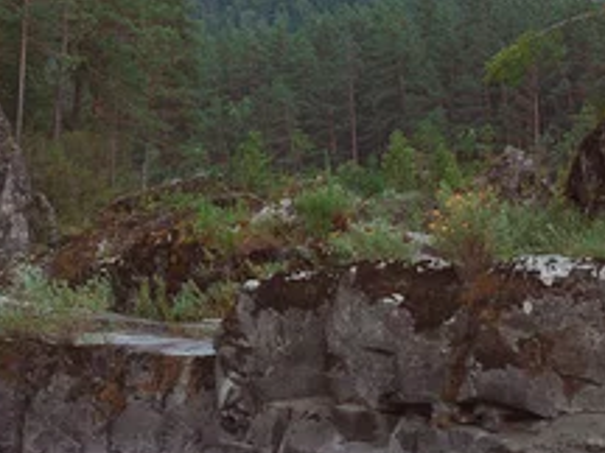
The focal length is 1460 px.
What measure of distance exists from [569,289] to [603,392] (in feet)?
2.91

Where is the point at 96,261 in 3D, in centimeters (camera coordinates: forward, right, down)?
(2223, -310, 51)

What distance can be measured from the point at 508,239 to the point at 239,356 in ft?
8.62

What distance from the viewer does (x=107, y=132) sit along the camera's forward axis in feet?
226

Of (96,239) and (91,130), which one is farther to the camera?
(91,130)

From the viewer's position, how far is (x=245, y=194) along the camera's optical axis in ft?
75.4

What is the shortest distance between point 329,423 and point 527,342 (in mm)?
1801

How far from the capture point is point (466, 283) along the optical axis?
12533 millimetres

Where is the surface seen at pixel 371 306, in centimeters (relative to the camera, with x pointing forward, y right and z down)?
(1250, 59, 67)

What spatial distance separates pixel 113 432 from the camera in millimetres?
13411

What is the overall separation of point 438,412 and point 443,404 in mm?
82

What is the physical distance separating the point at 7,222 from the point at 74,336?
1393 inches

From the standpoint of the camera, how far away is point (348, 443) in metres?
12.2

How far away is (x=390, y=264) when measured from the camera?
1277 cm

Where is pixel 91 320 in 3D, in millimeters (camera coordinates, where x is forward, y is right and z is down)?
(15095, -2153, 946)

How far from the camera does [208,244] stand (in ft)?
67.0

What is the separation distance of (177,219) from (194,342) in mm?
7052

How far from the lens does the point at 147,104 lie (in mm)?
75915

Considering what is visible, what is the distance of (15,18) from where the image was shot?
5811 cm
